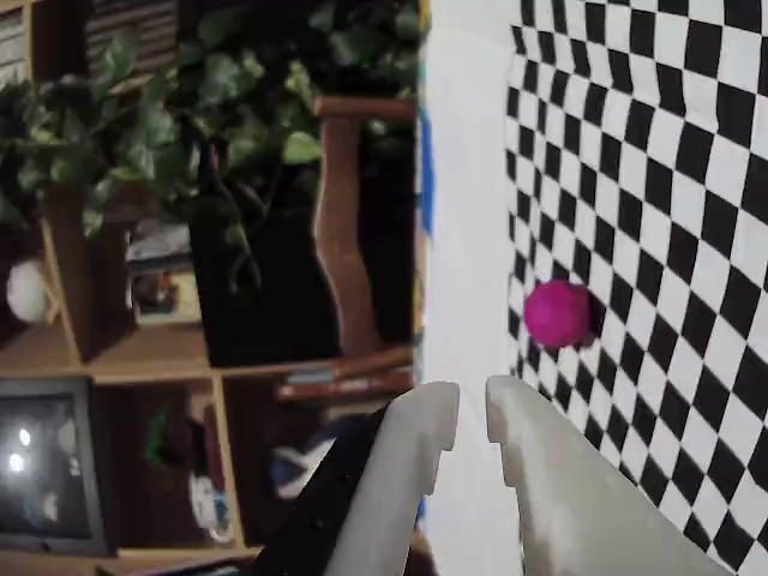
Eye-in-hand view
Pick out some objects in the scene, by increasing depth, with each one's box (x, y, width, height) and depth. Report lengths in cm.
- black and white checkered cloth: [506, 0, 262, 576]; 25.3 cm
- magenta ball: [524, 280, 66, 68]; 30.4 cm
- wooden chair: [314, 96, 102, 260]; 85.0 cm
- green leafy plant: [0, 1, 418, 288]; 93.4 cm
- book: [126, 221, 76, 104]; 122.1 cm
- black television: [0, 378, 110, 178]; 123.3 cm
- white round object: [6, 260, 46, 64]; 130.7 cm
- wooden shelf unit: [0, 0, 360, 576]; 136.9 cm

